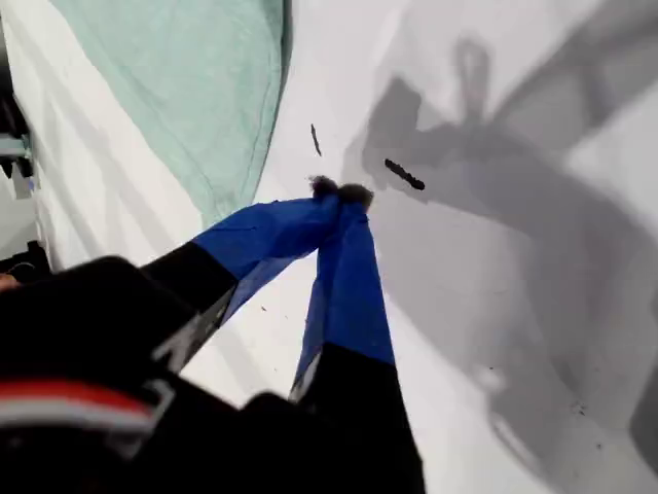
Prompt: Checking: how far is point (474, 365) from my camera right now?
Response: About 17.1 centimeters.

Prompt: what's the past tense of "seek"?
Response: sought

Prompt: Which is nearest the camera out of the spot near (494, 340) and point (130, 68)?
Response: The spot near (494, 340).

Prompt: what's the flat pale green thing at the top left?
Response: It's a piece of cloth lying on the white surface.

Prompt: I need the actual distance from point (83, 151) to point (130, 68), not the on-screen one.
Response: About 13.5 centimeters.

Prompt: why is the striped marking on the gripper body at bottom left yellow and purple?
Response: It isn't, it's red and white.

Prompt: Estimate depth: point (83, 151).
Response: About 38.9 centimeters.

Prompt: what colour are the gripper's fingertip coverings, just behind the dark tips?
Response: The coverings on the fingers are blue.

